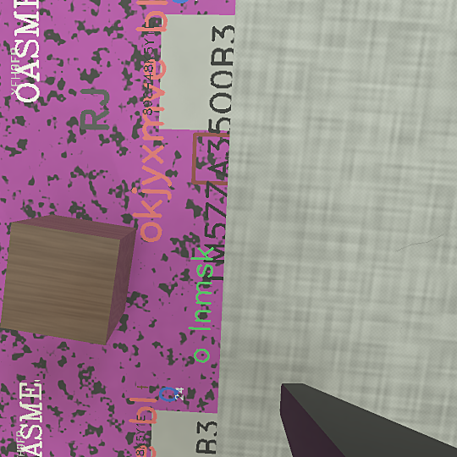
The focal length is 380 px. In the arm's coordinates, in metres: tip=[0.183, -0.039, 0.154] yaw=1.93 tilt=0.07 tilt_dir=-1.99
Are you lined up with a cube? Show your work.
Cube: at (67, 278)
Spot straight below the gripper: (160, 313)
Offset right in the picture ≈ -0.031 m
Offset up in the picture ≈ 0.026 m
Picture right, in the arm's axes = (cos(yaw), sin(yaw)) = (cos(1.93), sin(1.93)) = (-0.352, 0.936)
Picture up, in the arm's axes = (-sin(yaw), cos(yaw)) = (-0.936, -0.352)
Move = offset right × picture right + offset up × picture up = -0.031 × (-0.352, 0.936) + 0.026 × (-0.936, -0.352) = (-0.013, -0.038) m
New position = tip + move = (0.183, -0.039) + (-0.013, -0.038) = (0.170, -0.077) m
Distance to move = √((-0.013)² + (-0.038)²) = 0.040 m
Lined up (within 0.02 m)? 0.040 ≥ 0.02, so no
